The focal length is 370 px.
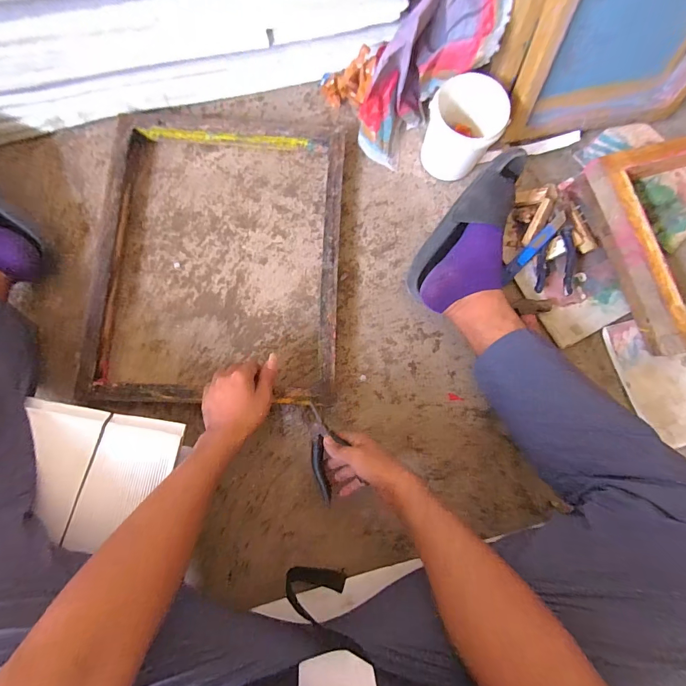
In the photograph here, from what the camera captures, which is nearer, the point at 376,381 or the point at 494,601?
the point at 494,601

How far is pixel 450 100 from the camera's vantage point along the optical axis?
634 mm

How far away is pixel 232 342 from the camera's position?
624 millimetres

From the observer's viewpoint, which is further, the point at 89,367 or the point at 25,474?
the point at 89,367

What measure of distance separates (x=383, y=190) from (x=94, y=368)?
580 mm

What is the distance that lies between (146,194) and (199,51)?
0.821 ft

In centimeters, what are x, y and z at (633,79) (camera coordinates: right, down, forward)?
(52.1, -47.3, 65.9)

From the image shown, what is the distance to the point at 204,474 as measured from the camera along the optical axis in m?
0.406

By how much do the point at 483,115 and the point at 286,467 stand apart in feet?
2.194

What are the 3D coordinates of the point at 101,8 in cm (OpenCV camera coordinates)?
(-34.8, -48.2, 52.9)

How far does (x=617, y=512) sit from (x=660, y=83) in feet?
2.470

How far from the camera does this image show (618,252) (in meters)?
0.641

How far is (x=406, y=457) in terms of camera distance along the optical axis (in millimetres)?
598

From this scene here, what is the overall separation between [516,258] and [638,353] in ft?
0.891

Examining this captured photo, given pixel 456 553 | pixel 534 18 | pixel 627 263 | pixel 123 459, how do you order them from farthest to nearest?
pixel 627 263
pixel 534 18
pixel 123 459
pixel 456 553

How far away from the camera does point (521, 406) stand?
1.666 ft

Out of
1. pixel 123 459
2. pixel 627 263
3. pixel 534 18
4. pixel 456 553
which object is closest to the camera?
pixel 456 553

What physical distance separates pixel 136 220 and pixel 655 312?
88.0cm

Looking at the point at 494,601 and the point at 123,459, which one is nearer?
the point at 494,601

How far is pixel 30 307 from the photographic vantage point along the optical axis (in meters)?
0.587

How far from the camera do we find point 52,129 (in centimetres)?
63.5

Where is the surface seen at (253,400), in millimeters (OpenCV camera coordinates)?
(-119, 76, 490)

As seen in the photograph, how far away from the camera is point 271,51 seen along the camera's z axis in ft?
2.067
